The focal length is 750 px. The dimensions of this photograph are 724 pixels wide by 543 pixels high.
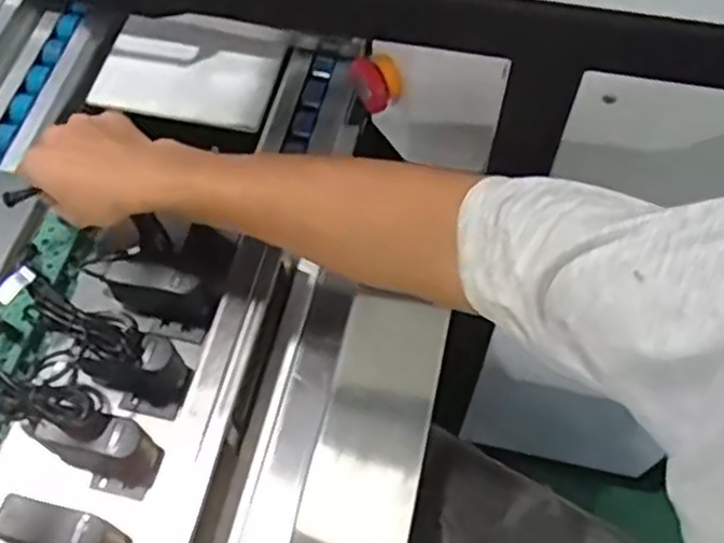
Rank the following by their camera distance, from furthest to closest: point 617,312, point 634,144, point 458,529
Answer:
point 458,529
point 634,144
point 617,312

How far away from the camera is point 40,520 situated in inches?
17.74

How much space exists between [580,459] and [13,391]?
76.5 centimetres

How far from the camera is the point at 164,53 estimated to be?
0.771 m

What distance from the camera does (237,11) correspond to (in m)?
0.446

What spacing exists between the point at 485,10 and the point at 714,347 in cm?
21.3

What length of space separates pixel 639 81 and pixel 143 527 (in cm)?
40.8

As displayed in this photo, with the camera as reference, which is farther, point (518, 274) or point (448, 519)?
point (448, 519)

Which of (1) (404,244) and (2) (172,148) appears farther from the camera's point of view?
(2) (172,148)

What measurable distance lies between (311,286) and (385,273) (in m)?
0.139

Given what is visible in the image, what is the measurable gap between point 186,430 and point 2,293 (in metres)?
0.157

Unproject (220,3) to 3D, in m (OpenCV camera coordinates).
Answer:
(-0.084, -0.158, 0.444)

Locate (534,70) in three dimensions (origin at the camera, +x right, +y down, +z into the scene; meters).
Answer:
(0.099, -0.115, 0.438)

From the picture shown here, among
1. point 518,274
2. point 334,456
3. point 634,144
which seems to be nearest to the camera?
point 518,274

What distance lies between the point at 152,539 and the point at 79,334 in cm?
14.1

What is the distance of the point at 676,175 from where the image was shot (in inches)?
18.97

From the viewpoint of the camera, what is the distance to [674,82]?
41.9 centimetres

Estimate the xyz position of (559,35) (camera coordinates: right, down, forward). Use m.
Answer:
(0.106, -0.127, 0.409)

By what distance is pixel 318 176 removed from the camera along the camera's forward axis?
1.411 feet

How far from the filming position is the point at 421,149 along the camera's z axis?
1.835ft

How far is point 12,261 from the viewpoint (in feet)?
1.881

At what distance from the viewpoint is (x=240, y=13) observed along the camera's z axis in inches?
17.60

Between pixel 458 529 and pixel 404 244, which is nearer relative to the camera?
pixel 404 244
